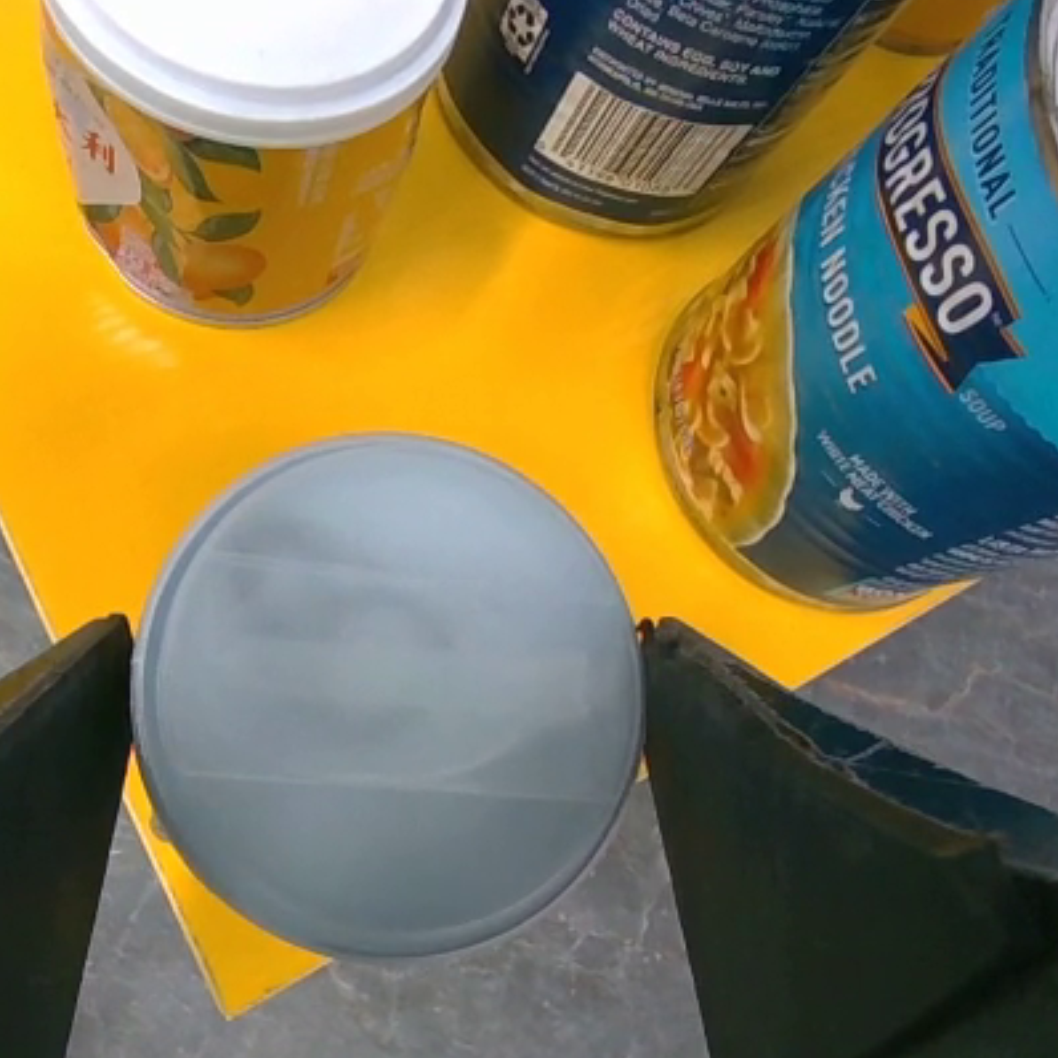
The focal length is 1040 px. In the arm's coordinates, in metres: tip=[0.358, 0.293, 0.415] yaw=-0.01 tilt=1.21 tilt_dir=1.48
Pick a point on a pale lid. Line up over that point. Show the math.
Pale lid: pixel (264, 19)
Going straight down, the gripper lands at: (383, 651)
Offset right in the picture: about -0.023 m
Offset up in the picture: about 0.088 m
Picture right, in the arm's axes = (cos(yaw), sin(yaw)) = (cos(-0.01), sin(-0.01)) = (1.000, -0.010)
Picture up, in the arm's axes = (-sin(yaw), cos(yaw)) = (0.010, 1.000)
Move = offset right * picture right + offset up * picture up = -0.023 * (1.000, -0.010) + 0.088 * (0.010, 1.000) = (-0.022, 0.088) m
New position = tip + move = (0.358, 0.293) + (-0.022, 0.088) = (0.336, 0.381) m
Length of the move = sqrt((-0.022)^2 + 0.088^2) = 0.091 m
Lined up to begin with (within 0.02 m)? 0.091 >= 0.02, so no
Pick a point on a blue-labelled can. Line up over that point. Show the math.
Blue-labelled can: pixel (971, 365)
Going straight down, the gripper lands at: (383, 651)
Offset right in the picture: about 0.078 m
Offset up in the picture: about 0.038 m
Picture right, in the arm's axes = (cos(yaw), sin(yaw)) = (cos(-0.01), sin(-0.01)) = (1.000, -0.010)
Picture up, in the arm's axes = (-sin(yaw), cos(yaw)) = (0.010, 1.000)
Move = offset right * picture right + offset up * picture up = 0.078 * (1.000, -0.010) + 0.038 * (0.010, 1.000) = (0.078, 0.037) m
New position = tip + move = (0.358, 0.293) + (0.078, 0.037) = (0.436, 0.330) m
Length of the move = sqrt(0.078^2 + 0.037^2) = 0.086 m
Lined up to begin with (within 0.02 m)? 0.086 >= 0.02, so no
